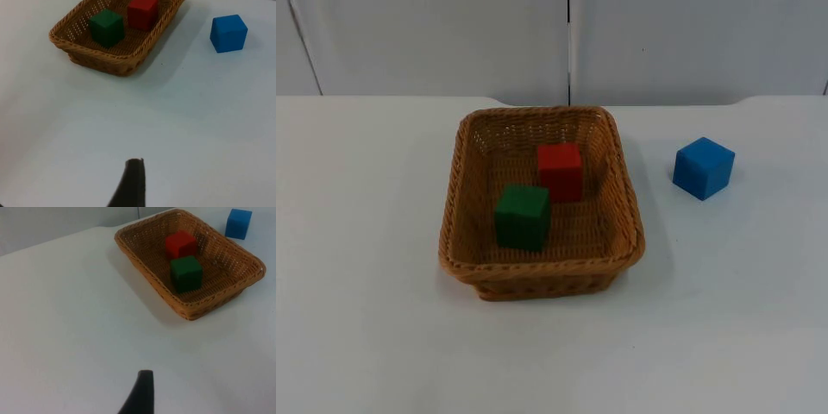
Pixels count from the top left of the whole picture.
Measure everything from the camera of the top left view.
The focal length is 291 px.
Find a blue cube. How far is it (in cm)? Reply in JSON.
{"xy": [228, 33], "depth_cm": 53.6}
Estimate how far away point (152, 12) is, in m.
0.601
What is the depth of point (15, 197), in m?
0.412
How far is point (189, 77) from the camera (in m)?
0.533
